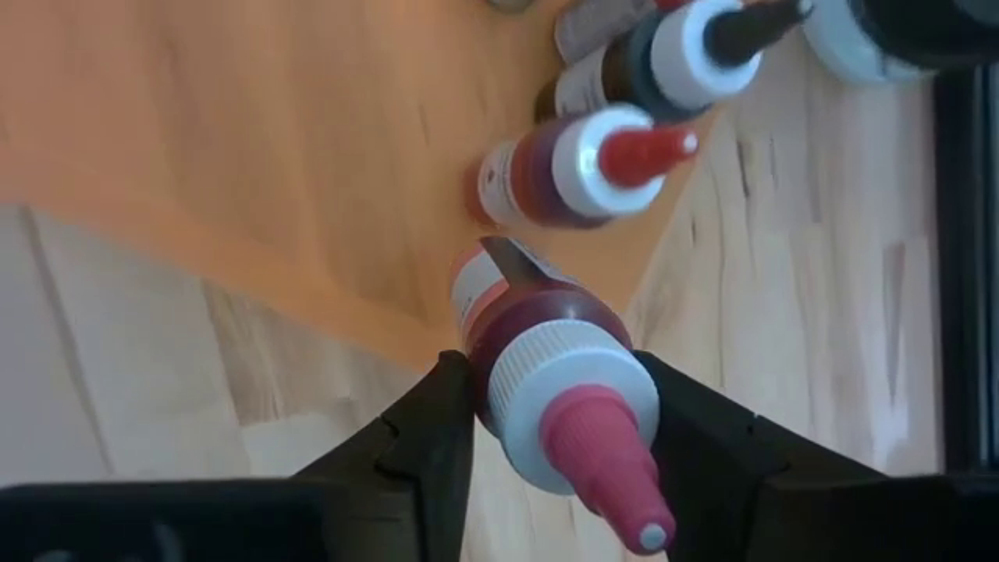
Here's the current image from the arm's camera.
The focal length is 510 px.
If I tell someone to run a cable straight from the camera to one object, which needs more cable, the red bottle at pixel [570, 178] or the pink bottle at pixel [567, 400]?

the red bottle

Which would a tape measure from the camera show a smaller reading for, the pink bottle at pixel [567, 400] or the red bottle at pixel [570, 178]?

the pink bottle

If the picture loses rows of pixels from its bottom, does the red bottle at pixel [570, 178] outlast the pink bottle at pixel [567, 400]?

yes

